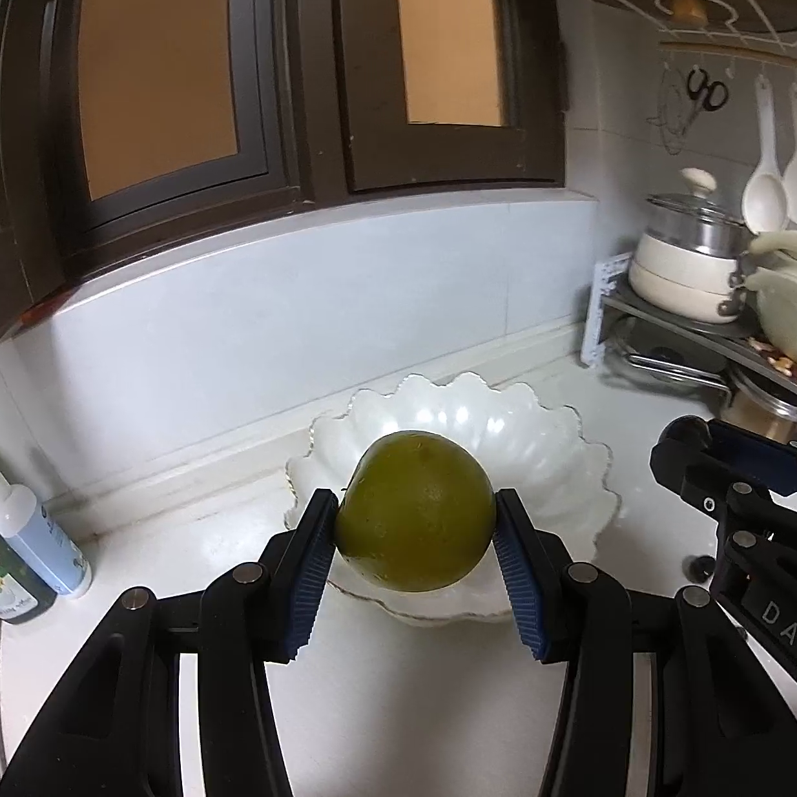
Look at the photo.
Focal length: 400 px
Prompt: Do you think the large green round fruit at (x=416, y=510) is narrow enough for the gripper fingers if they open to 0.02 m?
Response: No.

Prompt: Assuming the camera doesn't move, which way should the white scalloped bowl at (x=548, y=423) be pushed sideways so it sits in the horizontal centre of the image?
Response: Left.

Prompt: To bring the large green round fruit at (x=416, y=510) to the white scalloped bowl at (x=548, y=423), is the motion to the right or to the left in the image?
Response: Right.

Prompt: Does the white scalloped bowl at (x=548, y=423) have to move farther from or closer to the camera to get to the large green round fruit at (x=416, y=510)?
Response: Closer.

